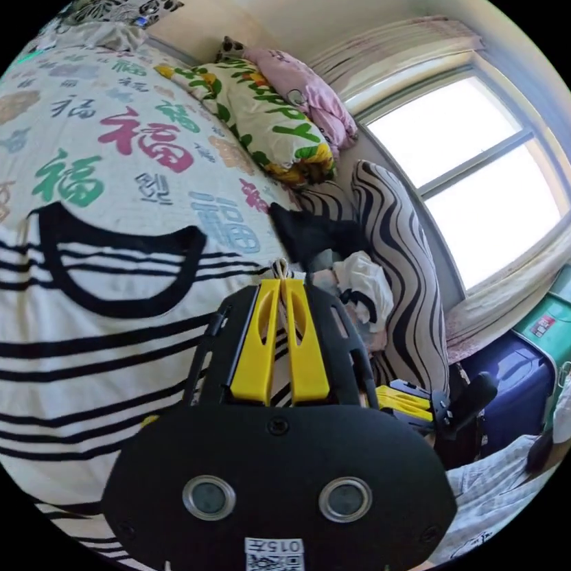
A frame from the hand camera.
**Question:** Is the surface at x=250, y=394 more than 3 cm from where the picture was taken? True or false?
**Answer:** True

**Question:** I wonder if the surface at x=202, y=206 is further away from the camera than the surface at x=387, y=137. True or false?
**Answer:** False

**Question:** For this image, determine the depth of the surface at x=167, y=231.
**Answer:** 22.9 cm

**Question:** How far apart, point to point, are the surface at x=387, y=137 and the surface at x=167, y=231?
**Answer:** 157.8 cm

**Question:** Could you estimate how much farther the surface at x=292, y=173 is from the camera than the surface at x=316, y=360?
**Answer:** 66.8 cm

